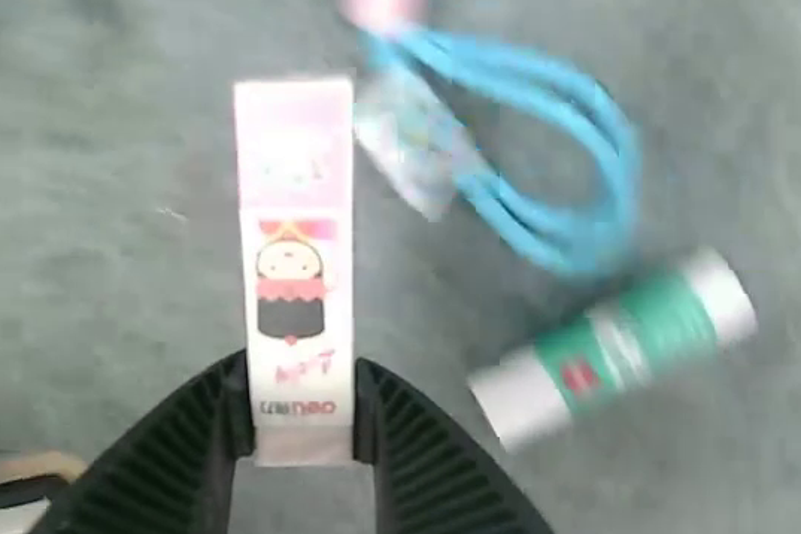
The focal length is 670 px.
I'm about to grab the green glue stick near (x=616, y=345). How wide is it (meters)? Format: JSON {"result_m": 0.027}
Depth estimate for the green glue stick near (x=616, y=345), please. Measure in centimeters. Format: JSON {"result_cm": 19.5}
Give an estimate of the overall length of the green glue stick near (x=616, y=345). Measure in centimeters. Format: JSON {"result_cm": 8.3}
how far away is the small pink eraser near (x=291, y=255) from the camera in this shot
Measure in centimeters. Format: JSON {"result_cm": 11.3}
